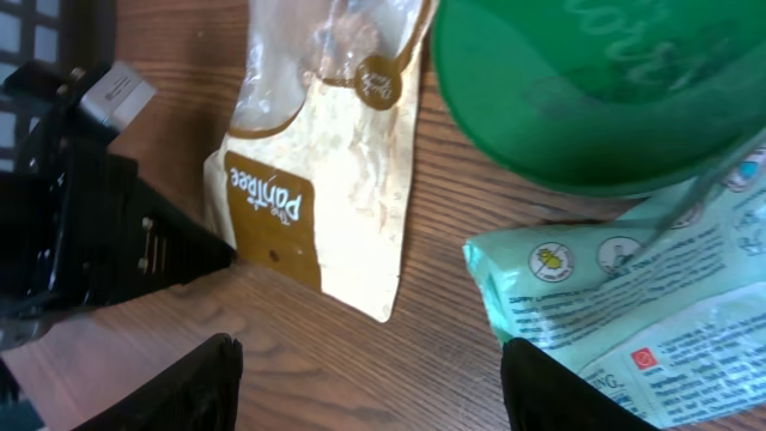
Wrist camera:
Q: Pushing it toward the image centre, which direction does the green packet located at (631, 293) go: left or right?
A: left
Q: If a printer prints this photo starting from its bottom edge, which of the green-lidded jar located at (605, 90) or the green packet located at (631, 293) gets printed first?
A: the green packet
